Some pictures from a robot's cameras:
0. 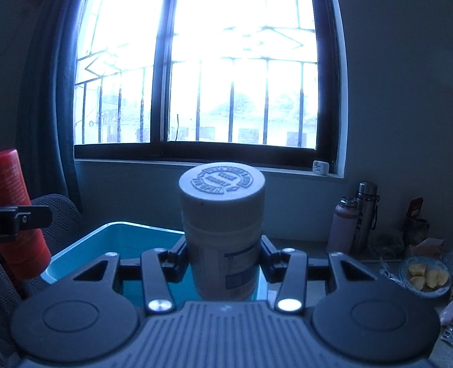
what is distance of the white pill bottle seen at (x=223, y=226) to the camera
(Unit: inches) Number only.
3.6
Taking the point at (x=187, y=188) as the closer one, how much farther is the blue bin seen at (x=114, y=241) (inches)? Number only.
12.2
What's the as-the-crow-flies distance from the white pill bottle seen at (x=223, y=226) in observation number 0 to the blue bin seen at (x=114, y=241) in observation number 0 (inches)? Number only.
15.7
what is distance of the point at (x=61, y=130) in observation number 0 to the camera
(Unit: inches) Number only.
30.6
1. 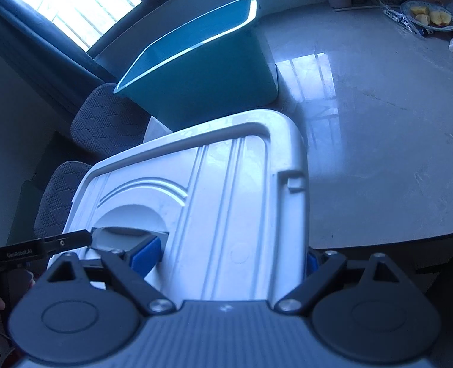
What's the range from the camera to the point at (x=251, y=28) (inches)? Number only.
10.6
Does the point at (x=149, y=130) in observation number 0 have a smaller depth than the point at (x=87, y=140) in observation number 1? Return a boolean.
false
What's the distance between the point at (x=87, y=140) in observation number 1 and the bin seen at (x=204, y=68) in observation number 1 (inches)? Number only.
28.0
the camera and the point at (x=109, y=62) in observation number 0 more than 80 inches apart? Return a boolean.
false
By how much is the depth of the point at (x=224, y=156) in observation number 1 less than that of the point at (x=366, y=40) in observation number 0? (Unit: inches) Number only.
15.7
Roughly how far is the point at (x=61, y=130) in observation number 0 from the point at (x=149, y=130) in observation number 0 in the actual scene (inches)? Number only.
16.7
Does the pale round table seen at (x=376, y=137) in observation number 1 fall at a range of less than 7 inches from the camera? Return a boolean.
false
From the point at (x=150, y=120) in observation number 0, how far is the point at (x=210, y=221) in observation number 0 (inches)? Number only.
35.0
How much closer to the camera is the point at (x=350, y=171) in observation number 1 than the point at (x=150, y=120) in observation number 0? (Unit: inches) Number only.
23.9
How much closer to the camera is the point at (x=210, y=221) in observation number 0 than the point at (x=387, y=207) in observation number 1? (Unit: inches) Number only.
5.0
